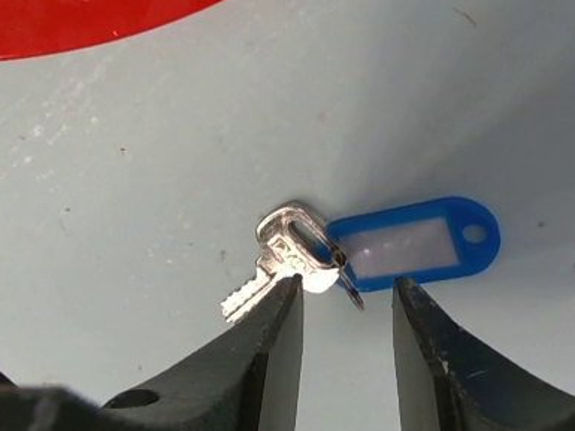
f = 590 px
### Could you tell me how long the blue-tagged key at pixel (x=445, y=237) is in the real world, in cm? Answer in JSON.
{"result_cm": 4.1}

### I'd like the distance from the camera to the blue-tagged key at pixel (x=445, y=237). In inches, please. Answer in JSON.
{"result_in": 5.9}

